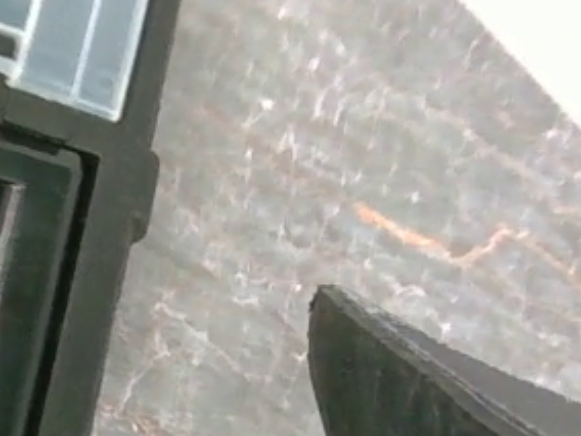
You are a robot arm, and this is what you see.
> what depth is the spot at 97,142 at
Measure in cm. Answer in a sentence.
The image puts the spot at 97,142 at a depth of 25.0 cm.
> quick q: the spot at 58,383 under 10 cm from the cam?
No.
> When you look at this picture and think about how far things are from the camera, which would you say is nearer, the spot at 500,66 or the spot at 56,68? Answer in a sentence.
Comparing how far the spot at 500,66 and the spot at 56,68 are from the camera, the nearer is the spot at 56,68.
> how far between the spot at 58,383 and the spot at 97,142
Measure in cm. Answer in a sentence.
The 3D distance between the spot at 58,383 and the spot at 97,142 comes to 6.9 cm.
